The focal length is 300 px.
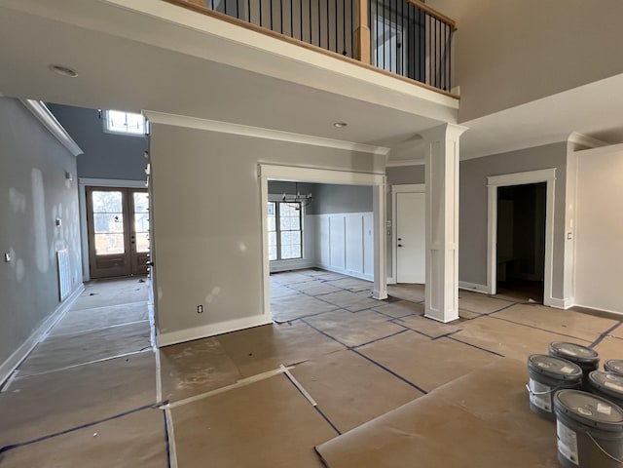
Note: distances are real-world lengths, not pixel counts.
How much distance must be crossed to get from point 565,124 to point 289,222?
6.32 meters

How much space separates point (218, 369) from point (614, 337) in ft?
14.4

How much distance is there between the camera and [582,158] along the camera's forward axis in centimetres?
450

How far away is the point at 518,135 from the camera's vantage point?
13.9ft

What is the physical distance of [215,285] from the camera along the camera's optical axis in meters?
3.73

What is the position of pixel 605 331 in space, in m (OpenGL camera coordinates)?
(3.55, -1.18, -3.59)

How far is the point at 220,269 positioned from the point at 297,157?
188cm

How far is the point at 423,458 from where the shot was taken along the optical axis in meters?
1.41

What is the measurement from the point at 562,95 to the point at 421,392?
3070mm

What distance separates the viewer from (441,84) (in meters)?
3.94

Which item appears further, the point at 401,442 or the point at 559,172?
the point at 559,172

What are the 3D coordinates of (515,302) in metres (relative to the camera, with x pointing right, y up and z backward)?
(3.34, -1.12, -4.88)

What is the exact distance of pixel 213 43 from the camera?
7.11ft

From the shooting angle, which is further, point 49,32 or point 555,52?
point 555,52

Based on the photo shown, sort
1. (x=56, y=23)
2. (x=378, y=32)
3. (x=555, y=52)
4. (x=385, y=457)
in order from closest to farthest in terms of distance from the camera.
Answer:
(x=385, y=457), (x=56, y=23), (x=555, y=52), (x=378, y=32)

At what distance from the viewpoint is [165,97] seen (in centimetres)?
282

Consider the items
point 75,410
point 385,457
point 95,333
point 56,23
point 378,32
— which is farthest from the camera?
point 378,32

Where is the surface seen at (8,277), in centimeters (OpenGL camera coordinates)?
(-310, -44, -305)

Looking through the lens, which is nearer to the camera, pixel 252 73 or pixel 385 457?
pixel 385 457

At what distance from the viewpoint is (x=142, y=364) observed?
3012mm

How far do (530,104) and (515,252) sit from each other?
494cm

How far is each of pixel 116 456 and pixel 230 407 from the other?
2.41ft

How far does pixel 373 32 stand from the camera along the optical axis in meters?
5.09
